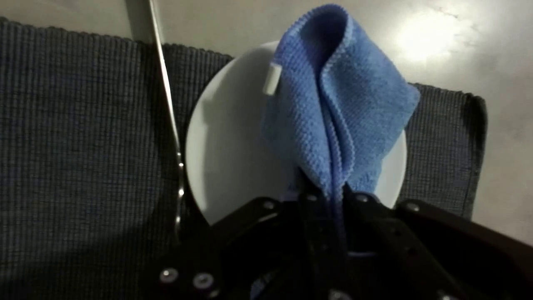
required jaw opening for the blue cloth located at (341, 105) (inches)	2.7
